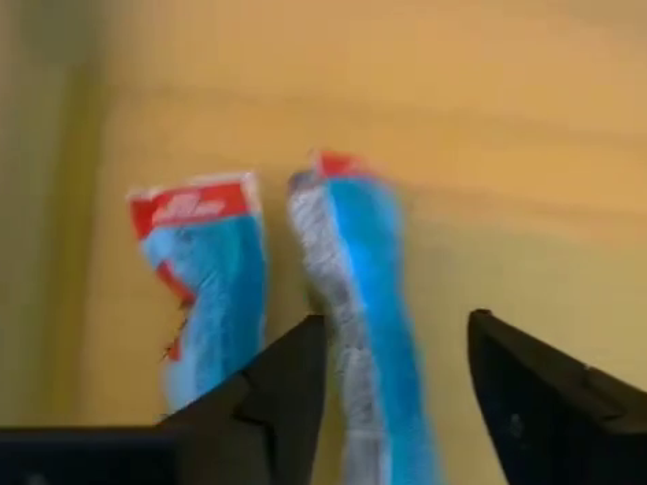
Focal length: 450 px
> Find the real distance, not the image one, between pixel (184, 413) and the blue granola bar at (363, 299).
6cm
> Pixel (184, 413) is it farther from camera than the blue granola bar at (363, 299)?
no
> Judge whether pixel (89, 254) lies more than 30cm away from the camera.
no
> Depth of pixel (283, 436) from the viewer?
7cm
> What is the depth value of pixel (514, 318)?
15cm
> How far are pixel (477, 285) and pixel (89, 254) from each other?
13cm
